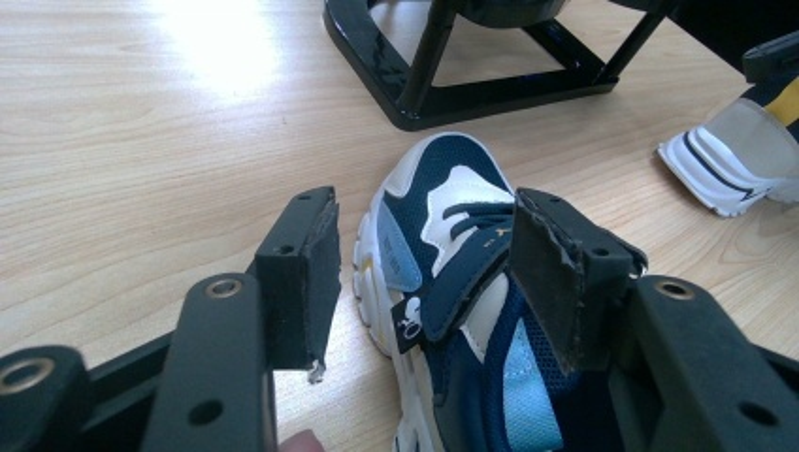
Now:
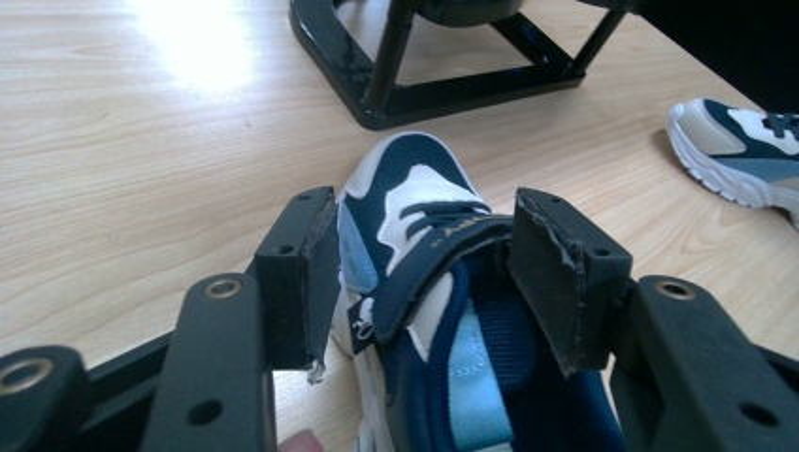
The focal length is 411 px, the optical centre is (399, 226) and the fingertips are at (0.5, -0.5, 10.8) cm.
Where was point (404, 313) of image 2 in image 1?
[457, 313]
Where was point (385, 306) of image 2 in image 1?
[434, 305]
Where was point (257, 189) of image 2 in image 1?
[295, 186]
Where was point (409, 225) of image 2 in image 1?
[454, 225]
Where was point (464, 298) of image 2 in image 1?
[522, 298]
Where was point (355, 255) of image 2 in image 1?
[397, 254]
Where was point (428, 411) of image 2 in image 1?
[484, 412]
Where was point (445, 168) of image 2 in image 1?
[486, 170]
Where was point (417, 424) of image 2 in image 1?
[472, 425]
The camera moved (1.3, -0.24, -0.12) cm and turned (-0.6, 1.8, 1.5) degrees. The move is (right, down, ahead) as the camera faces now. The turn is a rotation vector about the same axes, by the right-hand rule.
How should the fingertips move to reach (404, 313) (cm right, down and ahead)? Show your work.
In image 1: (457, 313)
Lens distortion: small
Corrected for the turn = (457, 313) rotated by (0.6, -1.8, -1.5) degrees = (446, 307)
Shift in x = 446 - 404 = 42 px
Pixels from centre = 446 - 399 = 47 px
Depth = (focal length × move right - pixels from centre × move ahead) / shift = (411 × 1.3 - 47 × (-0.12)) / 42 = (534.3 - (-5.64)) / 42 = 539.94 / 42 = 12.9 cm
Right of the camera = (x - centre x) × depth / focal length = (404 - 399) × 12.9 / 411 = 0.2 cm
Down from the camera = (y - centre y) × depth / focal length = (313 - 226) × 12.9 / 411 = 2.7 cm
From the fingertips = (right, down, depth) - fingertips = (0.2, 2.7, 12.9) - (0.5, -0.5, 10.8) = (-0.3, 3.2, 2.1) cm
Would the fingertips close on that exact spot? no
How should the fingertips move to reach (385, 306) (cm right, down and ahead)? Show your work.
In image 1: (434, 305)
Lens distortion: small
Corrected for the turn = (434, 305) rotated by (0.6, -1.8, -1.5) degrees = (423, 300)
Shift in x = 423 - 385 = 38 px
Pixels from centre = 423 - 399 = 24 px
Depth = (focal length × move right - pixels from centre × move ahead) / shift = (411 × 1.3 - 24 × (-0.12)) / 38 = (534.3 - (-2.88)) / 38 = 537.18 / 38 = 14.1 cm
Right of the camera = (x - centre x) × depth / focal length = (385 - 399) × 14.1 / 411 = -0.5 cm
Down from the camera = (y - centre y) × depth / focal length = (306 - 226) × 14.1 / 411 = 2.7 cm
From the fingertips = (right, down, depth) - fingertips = (-0.5, 2.7, 14.1) - (0.5, -0.5, 10.8) = (-1.0, 3.2, 3.3) cm
Would the fingertips close on that exact spot? no
